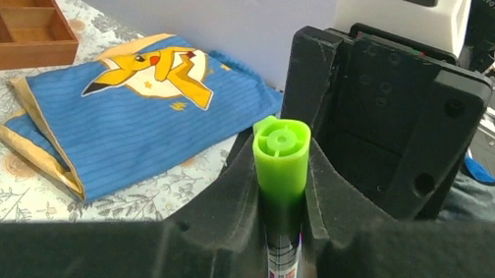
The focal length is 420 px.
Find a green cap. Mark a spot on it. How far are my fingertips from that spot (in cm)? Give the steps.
Where the fingertips would meet: pixel (285, 140), depth ≈ 14.9 cm
Green cap: pixel (282, 136), depth ≈ 9.5 cm
Ahead = object depth - fingertip depth = 9.5 - 14.9 = -5.4 cm
Right of the fingertips ≈ 0.0 cm
Down from the fingertips ≈ -0.8 cm
Distance = √(ahead² + right² + down²) = √((-5.4)² + 0.0² + (-0.8)²) = 5.5 cm
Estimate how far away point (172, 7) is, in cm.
88.2
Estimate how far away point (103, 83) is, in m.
0.670
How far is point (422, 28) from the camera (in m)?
0.182
